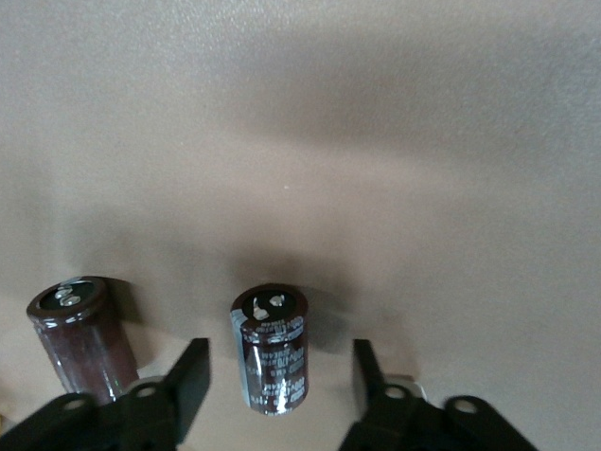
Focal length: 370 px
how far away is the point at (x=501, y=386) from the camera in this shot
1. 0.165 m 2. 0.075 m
1. 0.165 m
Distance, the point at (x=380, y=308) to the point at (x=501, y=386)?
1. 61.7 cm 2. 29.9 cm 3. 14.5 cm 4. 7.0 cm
4. 7.0 cm
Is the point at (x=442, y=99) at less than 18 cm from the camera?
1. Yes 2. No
1. Yes
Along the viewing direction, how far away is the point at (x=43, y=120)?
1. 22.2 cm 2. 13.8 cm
2. 13.8 cm
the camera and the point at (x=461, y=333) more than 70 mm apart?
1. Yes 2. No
1. Yes
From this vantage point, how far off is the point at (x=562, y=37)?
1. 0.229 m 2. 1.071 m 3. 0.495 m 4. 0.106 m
4. 0.106 m
